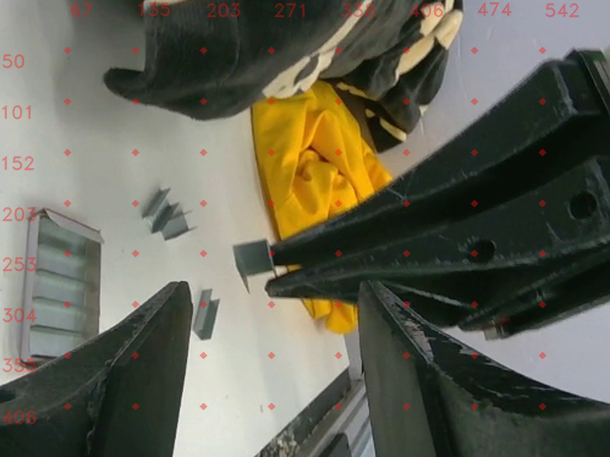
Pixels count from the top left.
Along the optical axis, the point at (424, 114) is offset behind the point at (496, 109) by 62.2 centimetres.
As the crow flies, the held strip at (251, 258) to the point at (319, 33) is 16.0 centimetres.
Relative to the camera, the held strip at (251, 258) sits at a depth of 19.6 centimetres.
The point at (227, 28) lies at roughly 25.5 centimetres from the camera.
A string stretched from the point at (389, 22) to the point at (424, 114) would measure 29.2 centimetres.
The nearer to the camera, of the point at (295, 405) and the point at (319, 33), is the point at (319, 33).
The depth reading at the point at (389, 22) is 51.9 centimetres.
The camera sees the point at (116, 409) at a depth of 7.7 centimetres.
